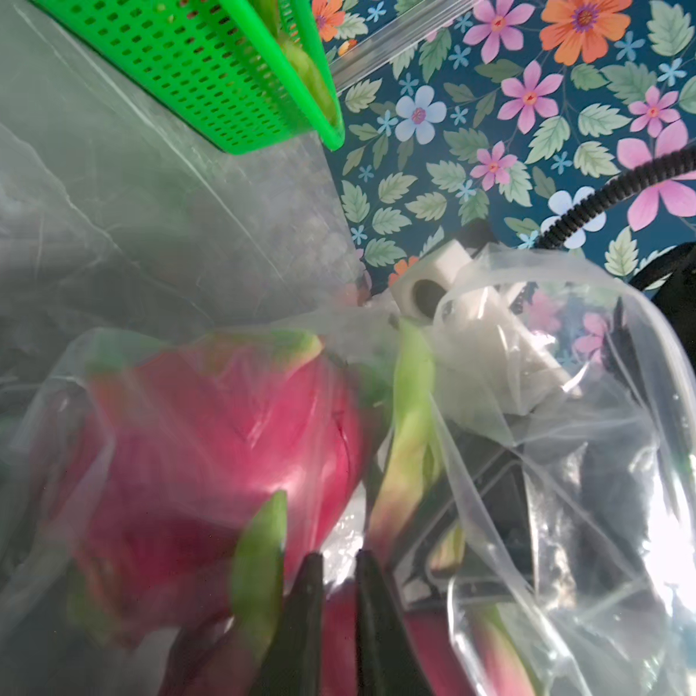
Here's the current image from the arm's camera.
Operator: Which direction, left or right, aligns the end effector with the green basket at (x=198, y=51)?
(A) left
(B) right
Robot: (A) left
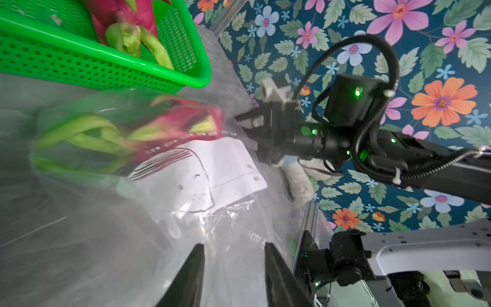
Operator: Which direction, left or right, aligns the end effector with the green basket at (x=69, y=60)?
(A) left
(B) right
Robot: (A) left
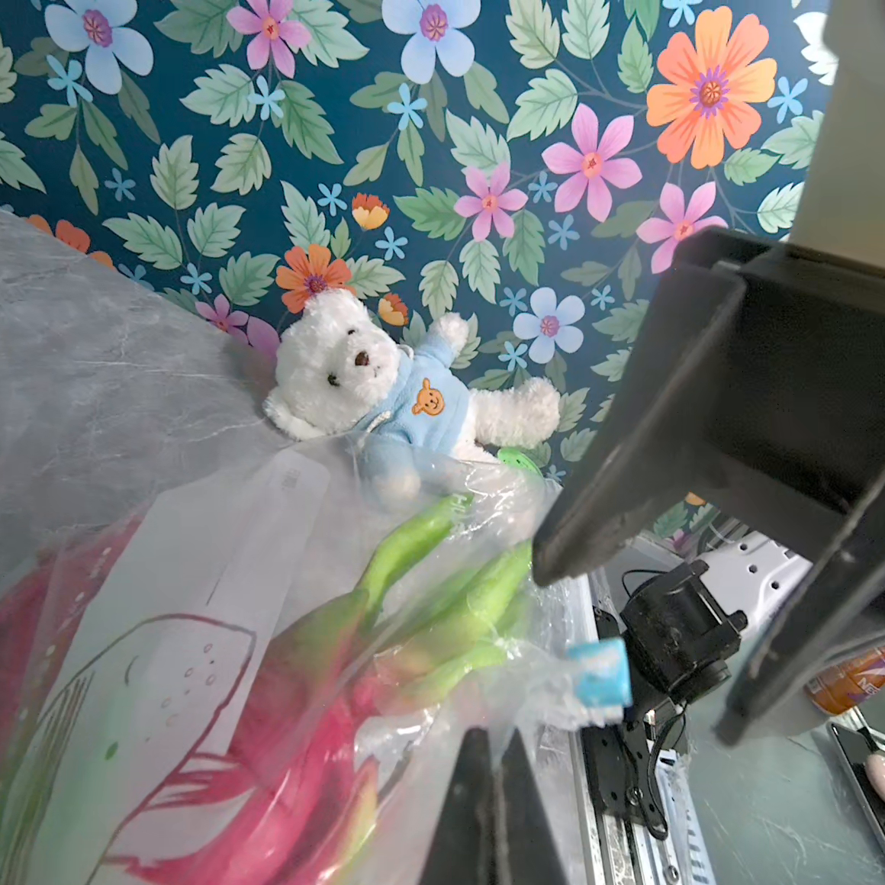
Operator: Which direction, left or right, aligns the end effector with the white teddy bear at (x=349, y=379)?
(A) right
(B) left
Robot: (B) left
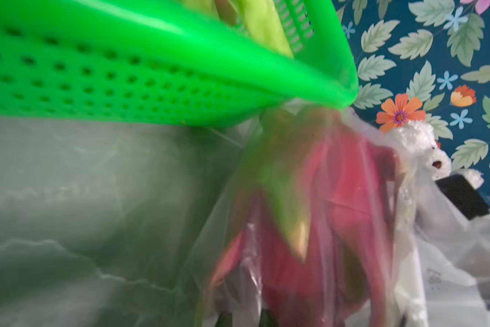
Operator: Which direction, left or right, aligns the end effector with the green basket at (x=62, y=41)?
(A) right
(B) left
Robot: (B) left
